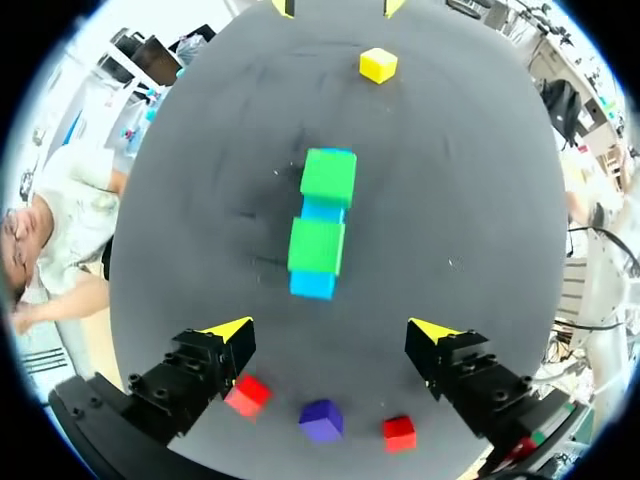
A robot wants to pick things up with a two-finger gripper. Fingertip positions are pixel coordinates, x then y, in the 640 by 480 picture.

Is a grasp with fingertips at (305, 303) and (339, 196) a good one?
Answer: Yes

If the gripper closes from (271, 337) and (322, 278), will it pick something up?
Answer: No

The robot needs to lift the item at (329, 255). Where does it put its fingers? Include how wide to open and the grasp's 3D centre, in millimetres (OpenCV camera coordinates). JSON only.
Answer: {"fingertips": [[286, 245], [358, 254]], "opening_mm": 52, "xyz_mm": [-5, 4, 147]}

